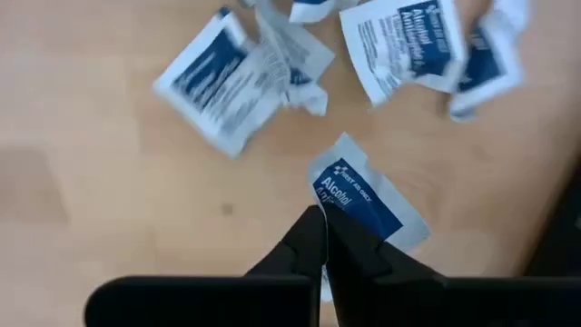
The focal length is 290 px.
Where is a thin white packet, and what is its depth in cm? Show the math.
Position in the image: (216, 83)
Edges: (187, 47), (267, 119)
Span in pixels = √((267 − 187)² + (119 − 47)²) = 108 px
Actual span ≈ 4.8 cm
Depth = focal length × actual span / span in pixels = 290 × 4.8 / 108 = 12.9 cm
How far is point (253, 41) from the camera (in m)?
0.129
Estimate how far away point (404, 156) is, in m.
0.158
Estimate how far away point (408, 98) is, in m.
0.145
